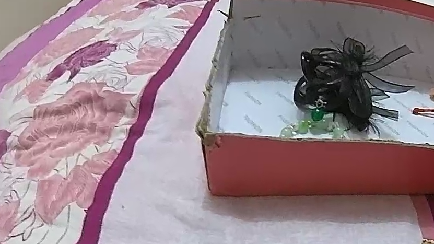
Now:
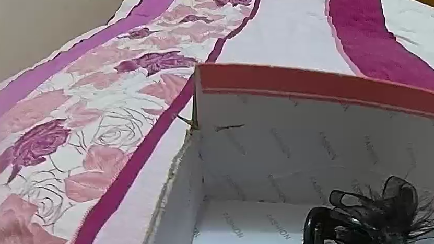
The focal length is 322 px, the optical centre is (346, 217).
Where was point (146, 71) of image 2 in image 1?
[166, 6]
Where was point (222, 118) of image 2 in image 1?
[247, 12]
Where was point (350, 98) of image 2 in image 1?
out of view
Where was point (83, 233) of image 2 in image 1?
[148, 88]
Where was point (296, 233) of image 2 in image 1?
[294, 81]
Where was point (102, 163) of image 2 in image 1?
[152, 55]
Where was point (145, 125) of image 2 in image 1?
[179, 34]
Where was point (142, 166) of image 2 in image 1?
[184, 54]
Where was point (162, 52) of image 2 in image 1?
out of view
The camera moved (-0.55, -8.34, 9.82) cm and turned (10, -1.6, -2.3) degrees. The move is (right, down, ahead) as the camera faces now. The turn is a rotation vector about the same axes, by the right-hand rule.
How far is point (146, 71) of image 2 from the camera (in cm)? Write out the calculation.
Match in image 1: (166, 6)
Lens distortion: too large to triangulate
Depth by eye ≈ 30.0 cm
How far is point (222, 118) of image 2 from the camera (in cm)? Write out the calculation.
Match in image 1: (247, 12)
Lens distortion: too large to triangulate
Depth by eye ≈ 15.1 cm
